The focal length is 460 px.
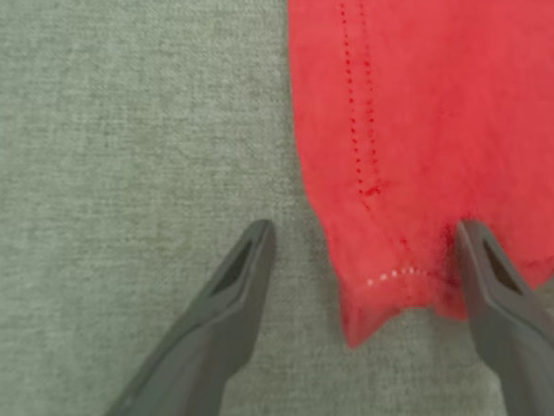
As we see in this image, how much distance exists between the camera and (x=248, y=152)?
0.104 metres

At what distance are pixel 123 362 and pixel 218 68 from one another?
0.066 meters

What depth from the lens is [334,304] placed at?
96 mm

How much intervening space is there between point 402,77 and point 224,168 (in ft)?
0.158

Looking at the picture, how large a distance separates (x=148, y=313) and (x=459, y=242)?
0.065 meters

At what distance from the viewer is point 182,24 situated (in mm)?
113

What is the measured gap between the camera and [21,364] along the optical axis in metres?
0.097

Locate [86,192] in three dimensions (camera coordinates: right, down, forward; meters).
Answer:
(-0.039, -0.003, 0.104)

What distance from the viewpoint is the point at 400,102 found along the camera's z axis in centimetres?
10.6

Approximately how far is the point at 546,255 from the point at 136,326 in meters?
0.090

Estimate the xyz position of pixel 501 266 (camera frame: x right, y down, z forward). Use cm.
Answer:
(4.2, 1.1, 8.2)

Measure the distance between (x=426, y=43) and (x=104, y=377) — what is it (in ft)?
0.338

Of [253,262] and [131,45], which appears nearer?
[253,262]

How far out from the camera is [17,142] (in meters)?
0.107

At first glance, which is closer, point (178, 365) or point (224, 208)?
point (178, 365)

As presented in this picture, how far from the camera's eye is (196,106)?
10.7 centimetres

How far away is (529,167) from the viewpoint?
0.339 feet

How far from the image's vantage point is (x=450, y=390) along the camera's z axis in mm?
91

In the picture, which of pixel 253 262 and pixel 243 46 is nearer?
pixel 253 262

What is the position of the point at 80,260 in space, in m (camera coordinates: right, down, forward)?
(-0.039, 0.010, 0.101)

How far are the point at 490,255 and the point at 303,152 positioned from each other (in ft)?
0.149
